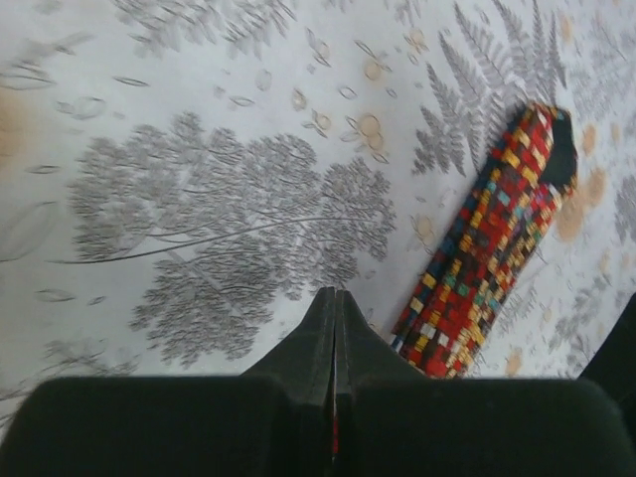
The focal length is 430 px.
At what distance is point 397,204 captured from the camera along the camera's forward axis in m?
0.20

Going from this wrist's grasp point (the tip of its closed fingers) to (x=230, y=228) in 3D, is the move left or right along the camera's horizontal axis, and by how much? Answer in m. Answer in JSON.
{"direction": "left", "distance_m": 0.039}

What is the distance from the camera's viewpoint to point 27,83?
12.2cm

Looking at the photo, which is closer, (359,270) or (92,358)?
(92,358)

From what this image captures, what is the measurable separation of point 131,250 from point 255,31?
0.09 m

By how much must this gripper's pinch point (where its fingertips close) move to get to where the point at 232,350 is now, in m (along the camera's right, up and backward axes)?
(-0.040, -0.022, -0.016)

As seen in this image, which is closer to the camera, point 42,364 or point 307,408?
point 307,408

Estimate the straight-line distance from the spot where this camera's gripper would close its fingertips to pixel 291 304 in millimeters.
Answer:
34

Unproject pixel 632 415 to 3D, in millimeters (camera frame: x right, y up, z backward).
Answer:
(101, -57, -130)

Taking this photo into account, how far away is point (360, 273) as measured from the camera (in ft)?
0.64

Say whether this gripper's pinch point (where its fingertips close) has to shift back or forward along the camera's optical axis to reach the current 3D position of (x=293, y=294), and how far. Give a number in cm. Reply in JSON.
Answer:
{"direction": "forward", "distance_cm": 2.8}

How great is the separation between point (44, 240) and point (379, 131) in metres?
0.13

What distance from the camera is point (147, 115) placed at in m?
0.14

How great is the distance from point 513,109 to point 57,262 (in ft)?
0.79

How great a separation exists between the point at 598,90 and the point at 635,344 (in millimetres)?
249

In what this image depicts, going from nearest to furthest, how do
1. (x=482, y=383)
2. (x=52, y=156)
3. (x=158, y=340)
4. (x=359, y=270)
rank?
(x=482, y=383)
(x=52, y=156)
(x=158, y=340)
(x=359, y=270)

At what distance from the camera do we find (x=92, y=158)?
0.436 ft

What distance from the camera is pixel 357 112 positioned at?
0.606 ft

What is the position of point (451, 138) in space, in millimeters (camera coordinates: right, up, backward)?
(70, 52, -220)

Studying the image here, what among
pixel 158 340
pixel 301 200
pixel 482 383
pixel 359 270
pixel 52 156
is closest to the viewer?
pixel 482 383

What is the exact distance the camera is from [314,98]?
17.2 centimetres

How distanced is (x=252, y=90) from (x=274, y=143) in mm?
20

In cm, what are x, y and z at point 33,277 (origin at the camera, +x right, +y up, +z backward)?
(-8.2, -1.1, -12.8)

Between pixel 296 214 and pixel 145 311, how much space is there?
66mm

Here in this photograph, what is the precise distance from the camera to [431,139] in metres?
0.21

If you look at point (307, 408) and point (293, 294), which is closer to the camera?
point (307, 408)

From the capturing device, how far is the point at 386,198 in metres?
0.20
